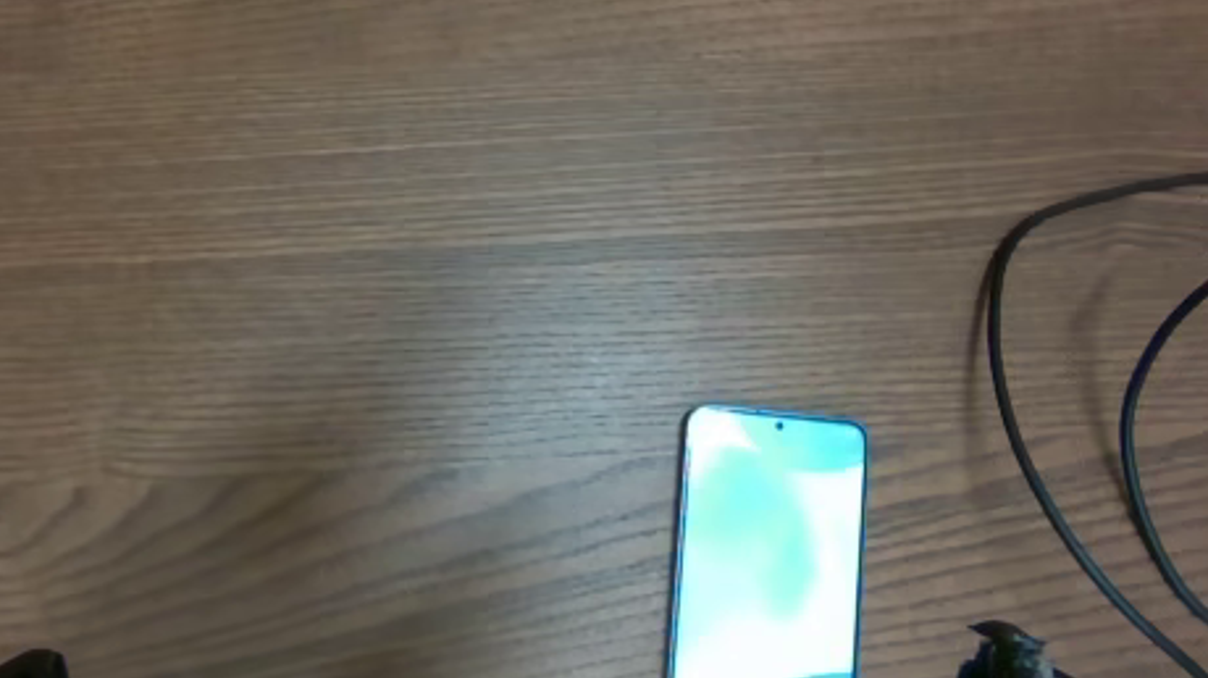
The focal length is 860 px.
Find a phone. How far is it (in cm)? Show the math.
Pixel: (765, 603)
Edge pixels: (673, 607), (857, 617)
Span in pixels = √((857 - 673)² + (617 - 607)²) = 184 px
True span ≈ 7.5 cm
Distance from the camera = focal length × true span / span in pixels = 860 × 7.5 / 184 = 35.1 cm
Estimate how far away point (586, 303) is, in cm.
35.9
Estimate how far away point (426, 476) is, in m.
0.348
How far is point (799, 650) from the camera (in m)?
0.339
